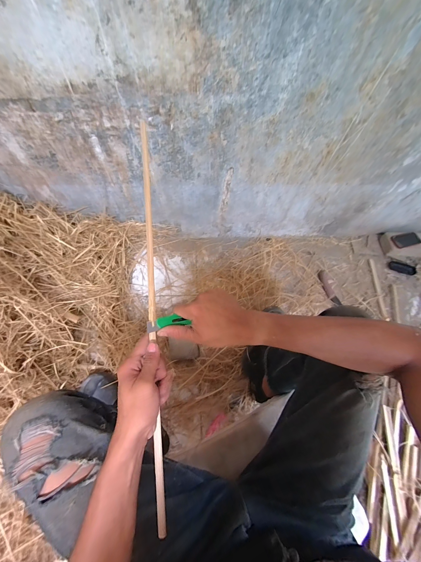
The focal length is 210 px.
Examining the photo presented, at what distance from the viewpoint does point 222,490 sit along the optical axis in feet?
1.363

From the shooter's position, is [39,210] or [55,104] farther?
[39,210]

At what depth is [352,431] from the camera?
361 millimetres

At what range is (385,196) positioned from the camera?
35.79 inches

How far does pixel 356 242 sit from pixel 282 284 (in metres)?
0.520

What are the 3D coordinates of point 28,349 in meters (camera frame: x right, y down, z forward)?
(-0.549, 0.205, 0.646)

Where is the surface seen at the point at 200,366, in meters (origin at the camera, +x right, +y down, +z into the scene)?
(-0.036, 0.311, 0.784)

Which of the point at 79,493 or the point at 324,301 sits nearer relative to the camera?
the point at 79,493

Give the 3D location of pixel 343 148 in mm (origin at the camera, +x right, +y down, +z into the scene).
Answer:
(439, -438, 708)

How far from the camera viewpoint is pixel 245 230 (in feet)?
3.446

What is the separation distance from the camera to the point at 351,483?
0.367m

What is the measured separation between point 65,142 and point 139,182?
22.9cm

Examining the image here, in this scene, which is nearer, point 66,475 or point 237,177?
point 66,475

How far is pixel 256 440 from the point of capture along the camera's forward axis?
527mm

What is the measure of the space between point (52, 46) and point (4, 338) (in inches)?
28.56

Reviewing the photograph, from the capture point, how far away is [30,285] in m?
0.690

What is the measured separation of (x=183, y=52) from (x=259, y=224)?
657 millimetres

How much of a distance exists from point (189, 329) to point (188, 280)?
2.098ft

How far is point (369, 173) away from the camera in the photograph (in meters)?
0.803

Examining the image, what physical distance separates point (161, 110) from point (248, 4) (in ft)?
0.906

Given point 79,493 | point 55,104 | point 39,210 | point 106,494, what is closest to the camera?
point 106,494

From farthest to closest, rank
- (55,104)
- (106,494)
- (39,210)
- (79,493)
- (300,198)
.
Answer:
(300,198) → (39,210) → (55,104) → (79,493) → (106,494)

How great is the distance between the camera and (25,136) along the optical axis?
0.620m
